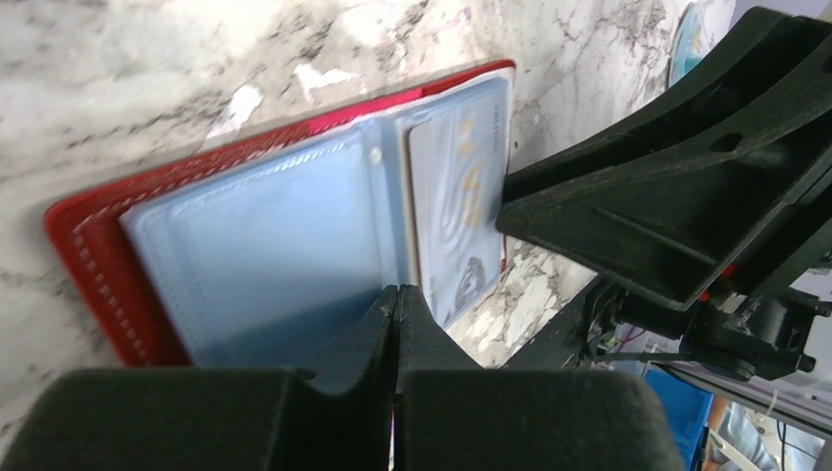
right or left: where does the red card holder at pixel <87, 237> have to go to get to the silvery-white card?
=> Right
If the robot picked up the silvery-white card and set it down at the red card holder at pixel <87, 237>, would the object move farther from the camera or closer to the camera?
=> Closer
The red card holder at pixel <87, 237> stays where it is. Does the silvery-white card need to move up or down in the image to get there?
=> Down
